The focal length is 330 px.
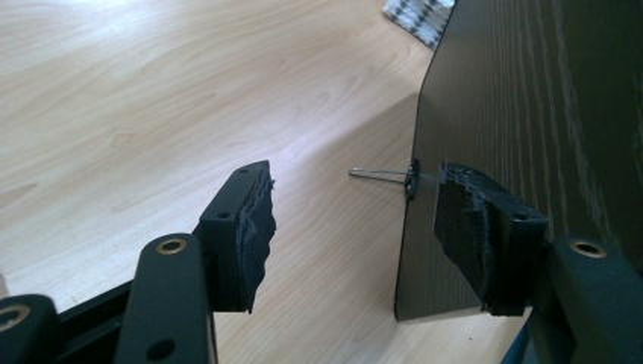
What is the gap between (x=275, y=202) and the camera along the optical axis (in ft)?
1.08

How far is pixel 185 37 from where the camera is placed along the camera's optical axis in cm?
36.6

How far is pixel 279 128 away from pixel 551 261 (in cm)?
31.8

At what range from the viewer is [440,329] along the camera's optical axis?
1.105 feet

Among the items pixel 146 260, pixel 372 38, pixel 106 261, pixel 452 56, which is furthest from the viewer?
pixel 372 38

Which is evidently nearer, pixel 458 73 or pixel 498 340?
pixel 458 73

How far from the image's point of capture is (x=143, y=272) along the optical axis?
6.2cm

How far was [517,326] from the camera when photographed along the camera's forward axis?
1.200ft

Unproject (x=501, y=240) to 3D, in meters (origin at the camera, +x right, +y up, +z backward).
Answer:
(0.041, -0.013, -0.074)

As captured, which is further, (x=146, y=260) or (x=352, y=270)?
(x=352, y=270)

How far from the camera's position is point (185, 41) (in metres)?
0.36

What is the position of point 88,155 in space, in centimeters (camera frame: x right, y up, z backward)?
(-20.8, 2.4, -29.2)

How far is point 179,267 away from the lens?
6.3 cm

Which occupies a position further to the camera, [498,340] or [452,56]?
[498,340]

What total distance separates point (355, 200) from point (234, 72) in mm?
198

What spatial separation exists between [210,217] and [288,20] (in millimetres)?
408

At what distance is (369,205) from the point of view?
0.36m

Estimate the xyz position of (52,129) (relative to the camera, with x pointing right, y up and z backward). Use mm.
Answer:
(-239, 46, -289)

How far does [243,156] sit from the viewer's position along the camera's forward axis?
0.34m

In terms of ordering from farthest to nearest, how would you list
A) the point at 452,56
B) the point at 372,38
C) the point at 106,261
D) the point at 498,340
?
1. the point at 372,38
2. the point at 498,340
3. the point at 452,56
4. the point at 106,261

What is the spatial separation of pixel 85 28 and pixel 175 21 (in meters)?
0.09

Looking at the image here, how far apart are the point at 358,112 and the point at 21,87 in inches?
13.10

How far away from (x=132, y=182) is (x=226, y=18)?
22.6 centimetres
